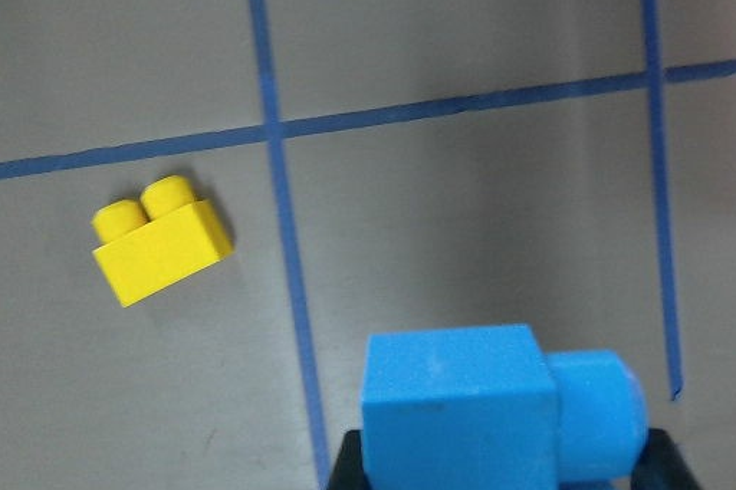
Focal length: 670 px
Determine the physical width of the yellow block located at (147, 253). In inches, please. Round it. 3 inches
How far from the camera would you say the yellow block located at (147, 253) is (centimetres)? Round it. 39 centimetres
